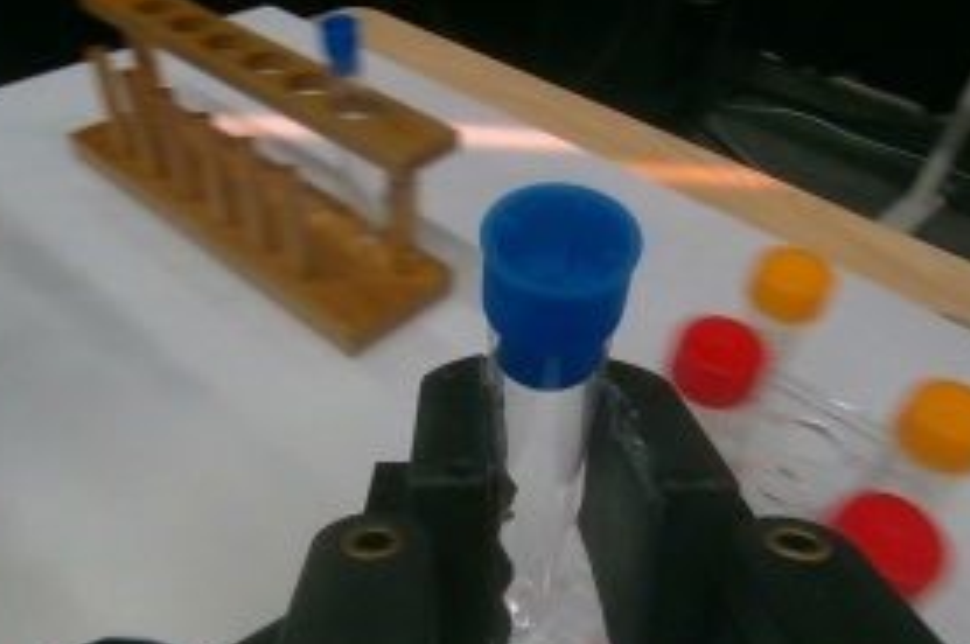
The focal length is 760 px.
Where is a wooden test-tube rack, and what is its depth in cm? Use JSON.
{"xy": [348, 271], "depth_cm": 35.8}
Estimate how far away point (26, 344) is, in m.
0.334
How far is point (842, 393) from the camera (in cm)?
34.0
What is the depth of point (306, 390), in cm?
32.4
